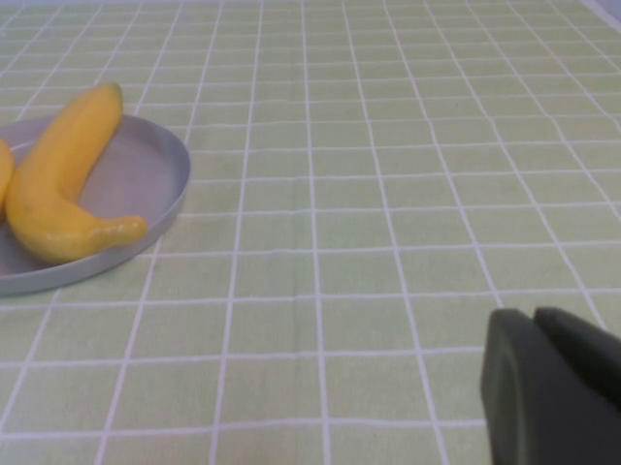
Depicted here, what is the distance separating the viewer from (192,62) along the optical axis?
20.60 inches

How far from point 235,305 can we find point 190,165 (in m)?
0.116

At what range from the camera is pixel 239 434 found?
246 mm

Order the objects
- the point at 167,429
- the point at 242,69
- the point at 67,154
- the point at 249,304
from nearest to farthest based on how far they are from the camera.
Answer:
the point at 167,429 < the point at 249,304 < the point at 67,154 < the point at 242,69

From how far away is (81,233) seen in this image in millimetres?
295

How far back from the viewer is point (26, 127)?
1.355ft

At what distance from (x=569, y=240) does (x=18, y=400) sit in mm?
302

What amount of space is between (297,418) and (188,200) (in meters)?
0.170

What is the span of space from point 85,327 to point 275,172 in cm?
16.3

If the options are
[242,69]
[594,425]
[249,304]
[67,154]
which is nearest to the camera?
[594,425]

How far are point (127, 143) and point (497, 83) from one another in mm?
309

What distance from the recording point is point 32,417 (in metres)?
0.251

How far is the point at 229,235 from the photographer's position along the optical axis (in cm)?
34.3

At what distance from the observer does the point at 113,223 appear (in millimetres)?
301

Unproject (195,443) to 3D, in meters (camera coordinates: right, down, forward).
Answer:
(-0.044, 0.084, 0.243)

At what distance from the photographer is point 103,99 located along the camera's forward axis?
39.9cm

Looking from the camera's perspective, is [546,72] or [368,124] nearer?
[368,124]

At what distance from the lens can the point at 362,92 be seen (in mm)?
486

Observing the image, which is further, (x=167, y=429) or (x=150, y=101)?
(x=150, y=101)

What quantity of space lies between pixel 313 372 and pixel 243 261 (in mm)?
84

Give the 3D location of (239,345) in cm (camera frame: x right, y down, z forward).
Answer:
(-3.0, 5.1, 28.1)

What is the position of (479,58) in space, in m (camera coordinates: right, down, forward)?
(0.163, -0.166, 0.539)

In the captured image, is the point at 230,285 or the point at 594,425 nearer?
the point at 594,425
